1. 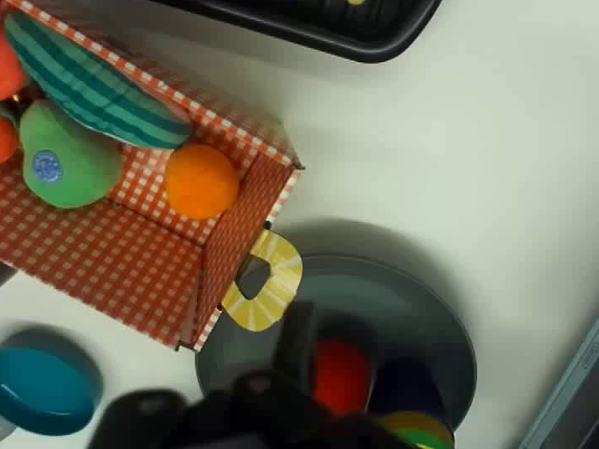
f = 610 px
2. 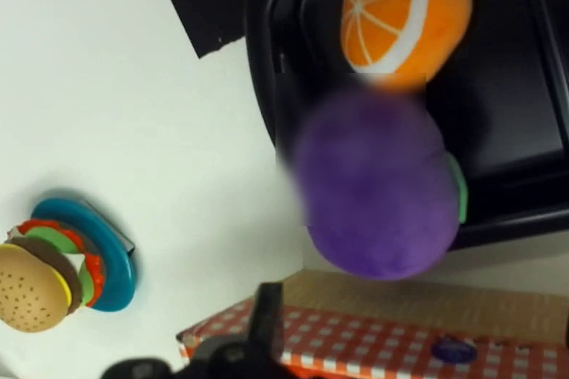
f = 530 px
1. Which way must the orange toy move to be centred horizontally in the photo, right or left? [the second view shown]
Left.
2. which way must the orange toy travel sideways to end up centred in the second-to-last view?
Right.
